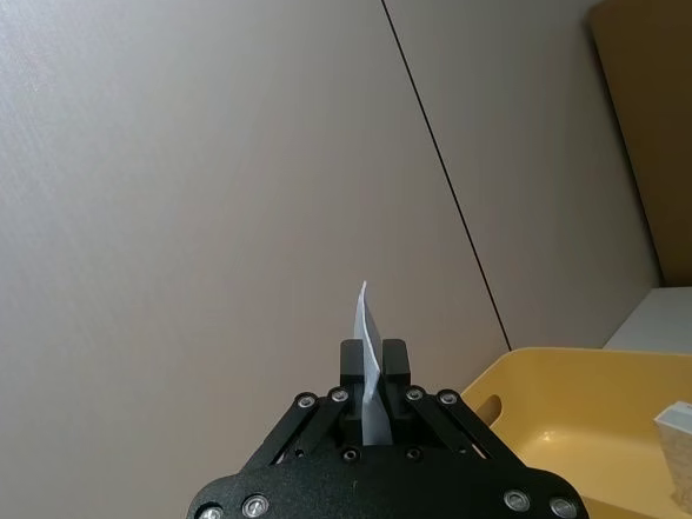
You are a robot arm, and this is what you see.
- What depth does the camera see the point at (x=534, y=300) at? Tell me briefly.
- Roughly 64.1 cm from the viewpoint.
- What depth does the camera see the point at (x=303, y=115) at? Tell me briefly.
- Roughly 46.1 cm from the viewpoint.
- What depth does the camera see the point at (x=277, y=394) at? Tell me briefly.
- Roughly 41.7 cm from the viewpoint.
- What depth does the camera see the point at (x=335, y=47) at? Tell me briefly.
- Roughly 49.0 cm from the viewpoint.
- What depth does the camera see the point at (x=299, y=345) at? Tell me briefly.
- Roughly 43.5 cm from the viewpoint.
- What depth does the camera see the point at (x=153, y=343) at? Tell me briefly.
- Roughly 36.6 cm from the viewpoint.
